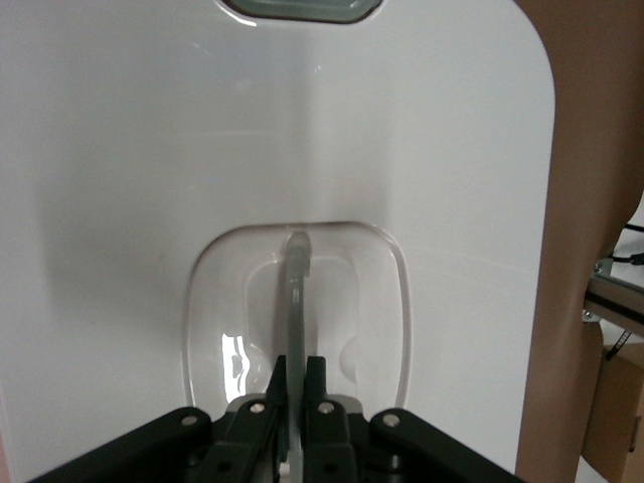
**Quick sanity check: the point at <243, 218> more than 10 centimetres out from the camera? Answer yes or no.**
yes

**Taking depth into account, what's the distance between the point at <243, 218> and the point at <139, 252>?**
approximately 4.1 centimetres

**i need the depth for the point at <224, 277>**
approximately 15.7 centimetres

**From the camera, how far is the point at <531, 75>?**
approximately 16.3 centimetres

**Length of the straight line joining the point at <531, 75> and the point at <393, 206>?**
approximately 8.0 centimetres

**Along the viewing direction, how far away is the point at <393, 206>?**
approximately 16.6 centimetres

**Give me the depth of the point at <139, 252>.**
approximately 15.0 centimetres

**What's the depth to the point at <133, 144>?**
approximately 14.0 centimetres

